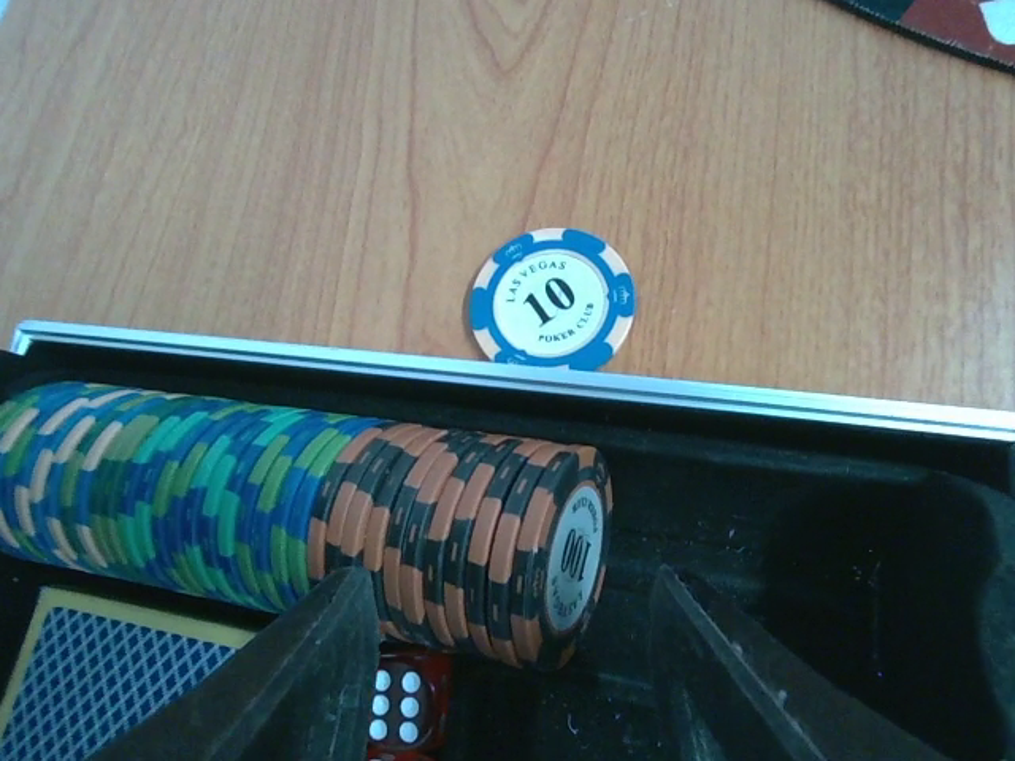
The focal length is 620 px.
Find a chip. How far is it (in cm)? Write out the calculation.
Position in the image: (555, 302)
Edges: (472, 290), (635, 305)
Apparent span = √((635 - 472)² + (305 - 290)²) = 164 px
Actual span ≈ 4.0 cm
Depth = focal length × actual span / apparent span = 620 × 4.0 / 164 = 15.1 cm
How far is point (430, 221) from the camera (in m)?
0.17
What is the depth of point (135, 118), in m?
0.20
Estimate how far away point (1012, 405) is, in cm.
12.6
